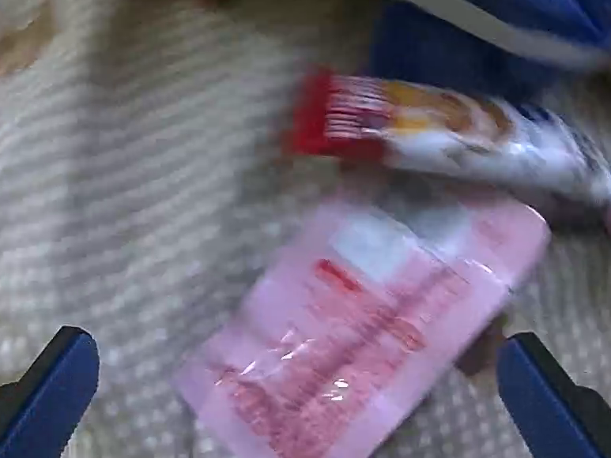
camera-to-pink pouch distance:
135 millimetres.
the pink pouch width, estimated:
58 millimetres.
